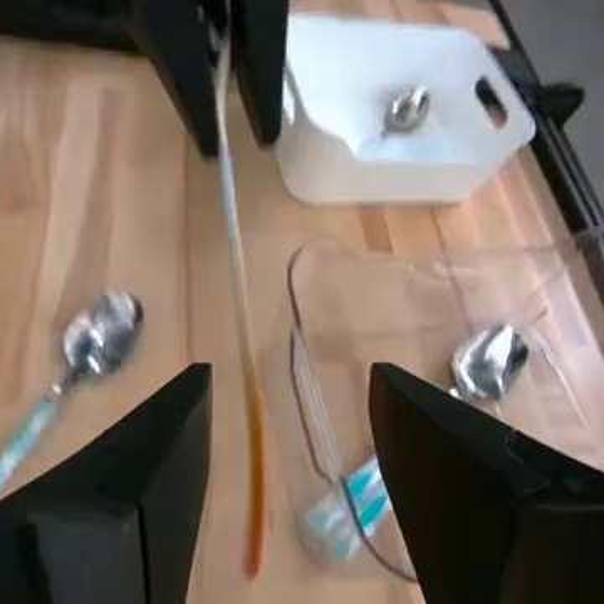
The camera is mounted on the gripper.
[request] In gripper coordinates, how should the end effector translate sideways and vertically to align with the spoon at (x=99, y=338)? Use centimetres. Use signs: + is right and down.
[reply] [-10.4, 8.5]
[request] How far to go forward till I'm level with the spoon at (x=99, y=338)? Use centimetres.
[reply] 20.6
